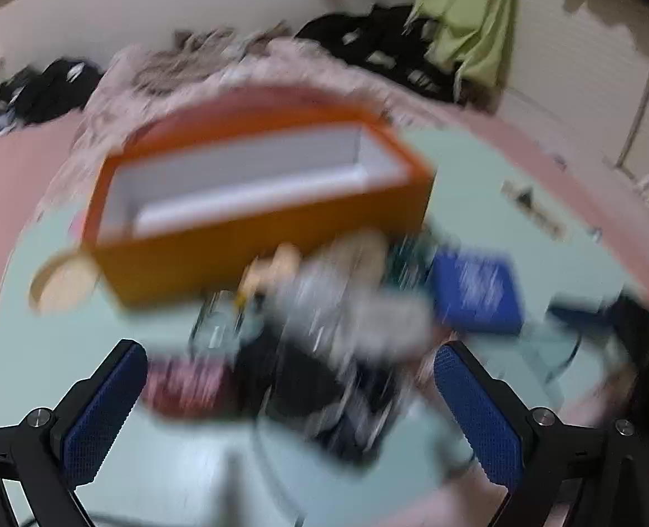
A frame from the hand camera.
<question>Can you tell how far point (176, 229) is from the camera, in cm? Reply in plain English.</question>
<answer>The image puts point (176, 229) at a depth of 17.2 cm.</answer>
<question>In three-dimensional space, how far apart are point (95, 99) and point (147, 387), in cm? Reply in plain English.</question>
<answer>Going straight from point (95, 99) to point (147, 387) covers 100.3 cm.</answer>
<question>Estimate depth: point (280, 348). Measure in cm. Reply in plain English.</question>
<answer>From the lens, point (280, 348) is about 14.4 cm away.</answer>
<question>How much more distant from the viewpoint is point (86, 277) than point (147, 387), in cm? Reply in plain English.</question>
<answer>The range offset of point (86, 277) beyond point (147, 387) is 8.8 cm.</answer>
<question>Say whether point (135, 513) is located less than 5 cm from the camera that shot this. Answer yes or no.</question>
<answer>No</answer>
